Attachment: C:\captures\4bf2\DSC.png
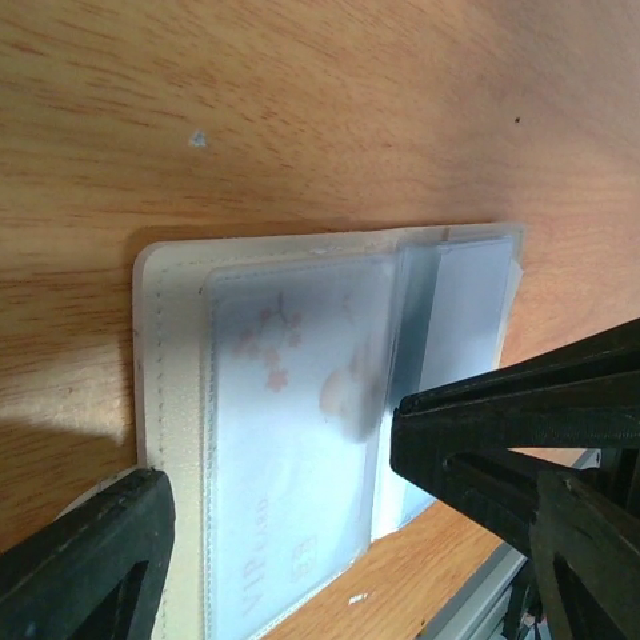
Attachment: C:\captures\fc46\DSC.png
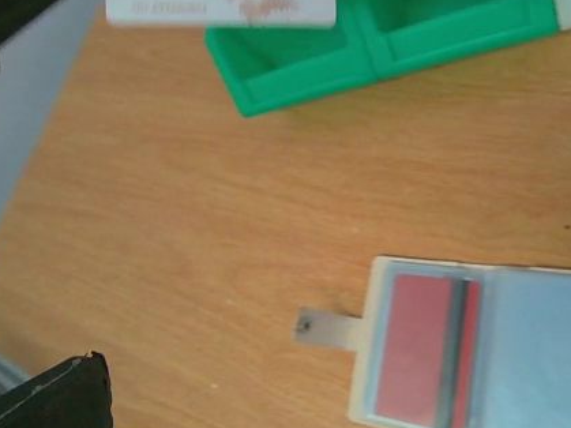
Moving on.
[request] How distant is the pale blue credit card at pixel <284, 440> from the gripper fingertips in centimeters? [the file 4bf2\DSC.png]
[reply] Roughly 3 centimetres.
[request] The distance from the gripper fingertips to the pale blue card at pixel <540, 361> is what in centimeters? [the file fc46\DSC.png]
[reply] Roughly 22 centimetres.
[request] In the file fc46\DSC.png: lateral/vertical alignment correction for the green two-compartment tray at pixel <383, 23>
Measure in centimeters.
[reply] Right by 2 centimetres and up by 2 centimetres.
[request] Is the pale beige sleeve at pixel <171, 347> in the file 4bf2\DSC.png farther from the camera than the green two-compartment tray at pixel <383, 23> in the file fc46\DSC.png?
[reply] No.
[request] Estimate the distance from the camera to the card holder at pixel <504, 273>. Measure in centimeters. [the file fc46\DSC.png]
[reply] Roughly 31 centimetres.
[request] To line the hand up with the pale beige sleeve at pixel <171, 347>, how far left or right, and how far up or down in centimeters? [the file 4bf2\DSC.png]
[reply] Left by 3 centimetres and up by 3 centimetres.
